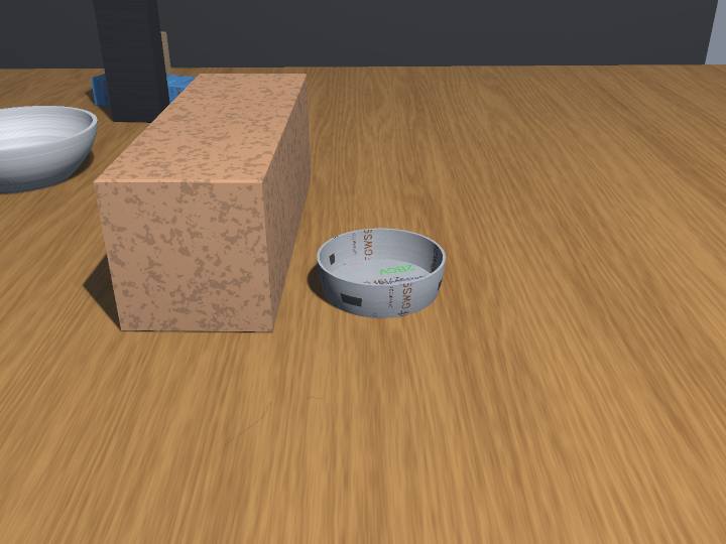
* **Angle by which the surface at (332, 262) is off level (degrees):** 79°
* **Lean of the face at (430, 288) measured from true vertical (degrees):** 8°
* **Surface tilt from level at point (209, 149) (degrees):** 0°
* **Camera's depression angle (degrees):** 28°
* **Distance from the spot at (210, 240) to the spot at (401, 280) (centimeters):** 9.0 cm
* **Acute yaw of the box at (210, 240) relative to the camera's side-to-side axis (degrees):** 89°
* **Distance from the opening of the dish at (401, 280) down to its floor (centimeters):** 1.4 cm
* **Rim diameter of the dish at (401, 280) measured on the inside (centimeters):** 5.2 cm
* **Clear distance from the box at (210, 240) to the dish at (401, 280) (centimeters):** 1.5 cm
